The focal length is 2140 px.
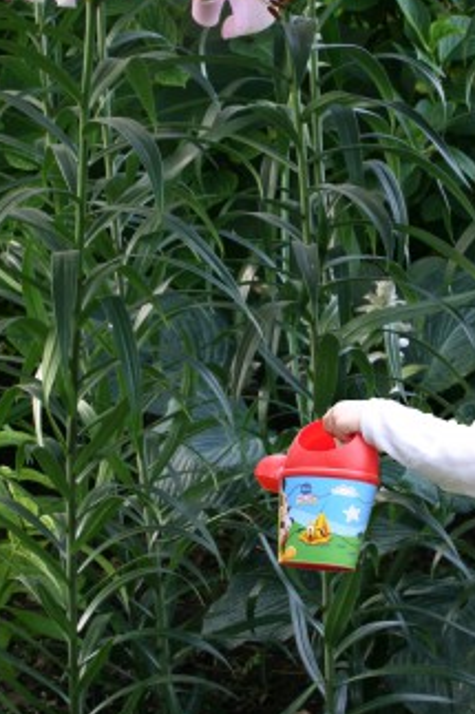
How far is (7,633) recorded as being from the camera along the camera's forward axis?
304cm

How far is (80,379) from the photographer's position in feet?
8.85

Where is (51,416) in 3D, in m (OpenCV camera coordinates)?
(-0.25, 0.08, 2.85)

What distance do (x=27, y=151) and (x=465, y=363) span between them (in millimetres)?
922

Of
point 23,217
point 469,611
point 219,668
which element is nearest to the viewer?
point 23,217

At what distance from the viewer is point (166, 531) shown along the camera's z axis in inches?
110

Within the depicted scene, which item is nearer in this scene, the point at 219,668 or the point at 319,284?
the point at 319,284

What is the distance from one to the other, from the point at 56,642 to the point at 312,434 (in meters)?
1.43

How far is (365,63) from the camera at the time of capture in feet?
9.00

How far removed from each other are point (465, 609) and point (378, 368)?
39 cm

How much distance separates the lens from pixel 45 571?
2.93 m

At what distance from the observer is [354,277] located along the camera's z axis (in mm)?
2784

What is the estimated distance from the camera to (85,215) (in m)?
2.60

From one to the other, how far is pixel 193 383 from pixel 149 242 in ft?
0.76

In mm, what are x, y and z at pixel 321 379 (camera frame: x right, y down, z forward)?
(103, 27, 2628)

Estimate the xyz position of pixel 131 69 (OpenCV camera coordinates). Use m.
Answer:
(-0.13, -0.35, 2.59)

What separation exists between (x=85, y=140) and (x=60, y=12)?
111cm

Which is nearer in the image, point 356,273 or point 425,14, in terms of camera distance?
point 356,273

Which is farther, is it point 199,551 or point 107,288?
point 199,551

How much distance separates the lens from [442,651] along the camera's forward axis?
9.86 ft

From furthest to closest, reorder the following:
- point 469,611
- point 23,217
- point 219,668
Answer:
1. point 219,668
2. point 469,611
3. point 23,217

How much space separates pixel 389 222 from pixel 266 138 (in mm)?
1424

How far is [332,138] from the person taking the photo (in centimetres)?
374
